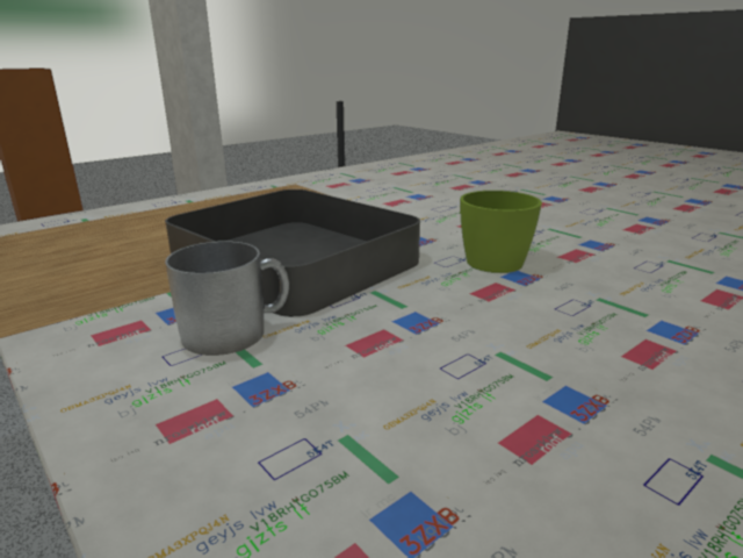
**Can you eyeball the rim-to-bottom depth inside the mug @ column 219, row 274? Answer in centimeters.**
Approximately 8.5 centimeters.

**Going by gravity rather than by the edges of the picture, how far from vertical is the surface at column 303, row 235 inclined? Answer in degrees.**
Approximately 90°.

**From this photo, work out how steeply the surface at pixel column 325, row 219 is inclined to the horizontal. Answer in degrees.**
Approximately 90°.

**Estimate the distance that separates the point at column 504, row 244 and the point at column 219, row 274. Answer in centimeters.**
Approximately 39.2 centimeters.

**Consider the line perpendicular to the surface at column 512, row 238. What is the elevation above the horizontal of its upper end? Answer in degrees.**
Approximately 9°.

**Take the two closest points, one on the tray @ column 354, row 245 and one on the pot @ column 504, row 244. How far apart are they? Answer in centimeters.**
Approximately 5.7 centimeters.

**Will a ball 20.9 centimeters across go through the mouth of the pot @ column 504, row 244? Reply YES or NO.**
NO.

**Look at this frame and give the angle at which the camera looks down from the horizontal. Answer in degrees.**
Approximately 23°.

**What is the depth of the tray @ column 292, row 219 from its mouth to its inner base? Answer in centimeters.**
Approximately 6.2 centimeters.

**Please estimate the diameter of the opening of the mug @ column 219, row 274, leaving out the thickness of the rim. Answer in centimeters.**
Approximately 9.1 centimeters.

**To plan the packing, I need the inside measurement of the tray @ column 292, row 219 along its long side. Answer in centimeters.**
Approximately 29.7 centimeters.

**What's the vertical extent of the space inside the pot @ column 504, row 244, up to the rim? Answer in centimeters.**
Approximately 9.3 centimeters.

